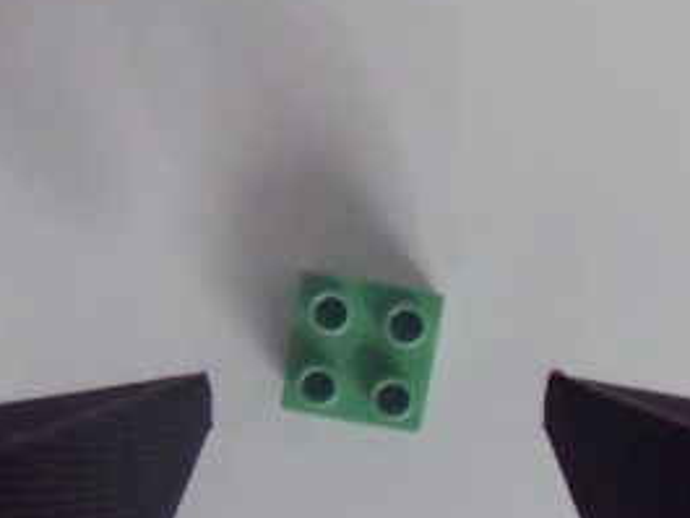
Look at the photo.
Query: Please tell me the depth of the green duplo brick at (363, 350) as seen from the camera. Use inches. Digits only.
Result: 4.9
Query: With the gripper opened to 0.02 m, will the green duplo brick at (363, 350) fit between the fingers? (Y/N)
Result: N
